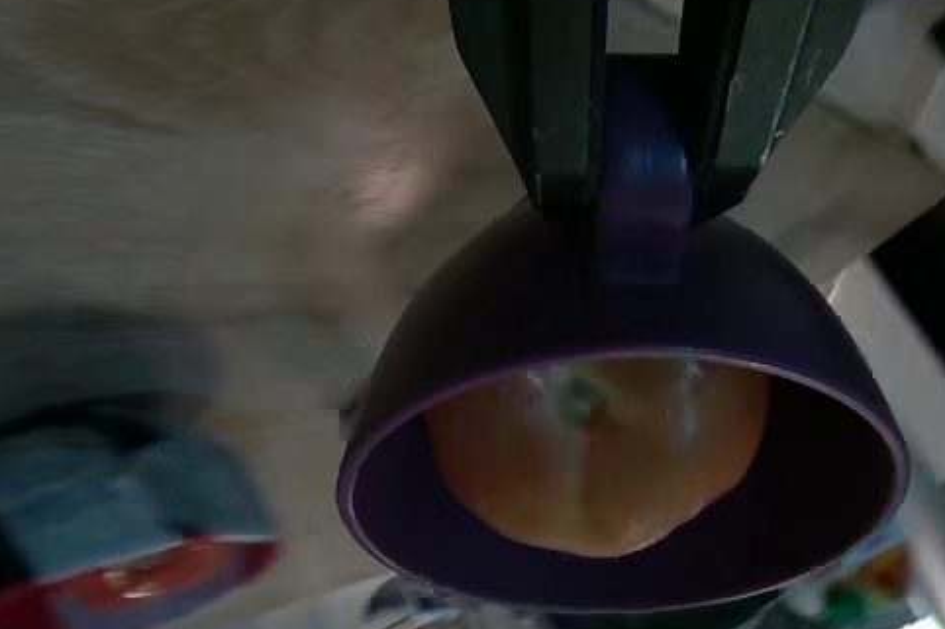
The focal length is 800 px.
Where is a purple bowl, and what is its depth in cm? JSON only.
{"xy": [840, 471], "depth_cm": 13.4}
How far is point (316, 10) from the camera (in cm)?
22.0
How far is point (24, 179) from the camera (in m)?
0.23
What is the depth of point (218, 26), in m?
0.21
